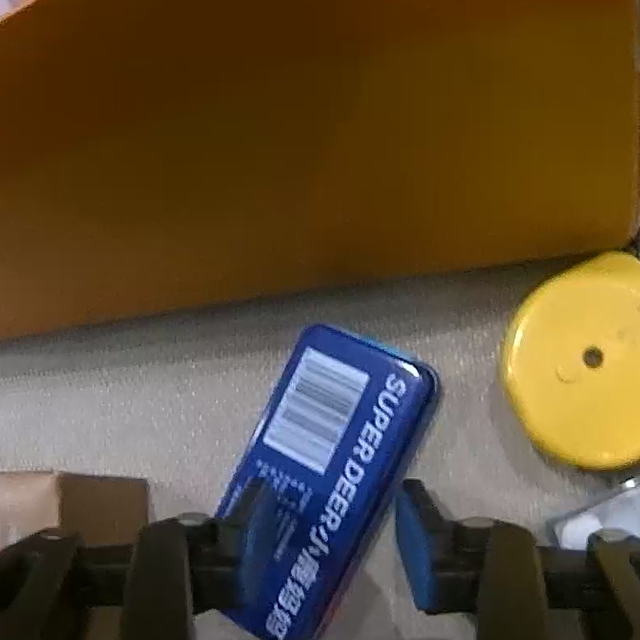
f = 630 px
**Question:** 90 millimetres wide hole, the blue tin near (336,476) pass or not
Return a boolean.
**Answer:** true

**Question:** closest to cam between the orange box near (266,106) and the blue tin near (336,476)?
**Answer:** the orange box

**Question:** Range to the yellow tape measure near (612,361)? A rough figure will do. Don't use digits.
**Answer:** one hundred forty-four millimetres

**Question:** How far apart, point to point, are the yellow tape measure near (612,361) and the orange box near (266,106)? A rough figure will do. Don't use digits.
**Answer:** one hundred millimetres

